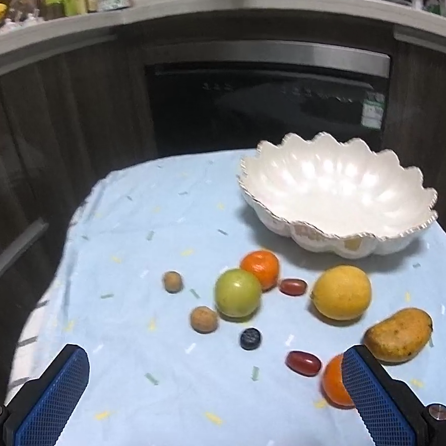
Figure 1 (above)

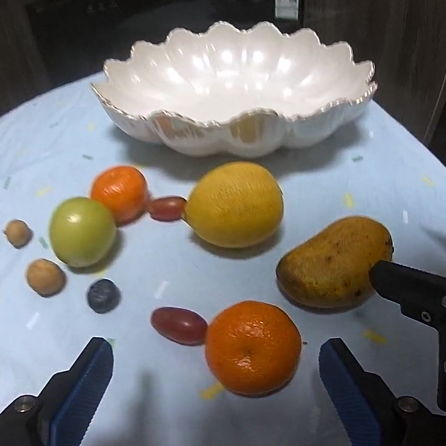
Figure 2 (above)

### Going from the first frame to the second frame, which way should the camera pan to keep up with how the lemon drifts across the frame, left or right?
left

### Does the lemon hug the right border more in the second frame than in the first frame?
no

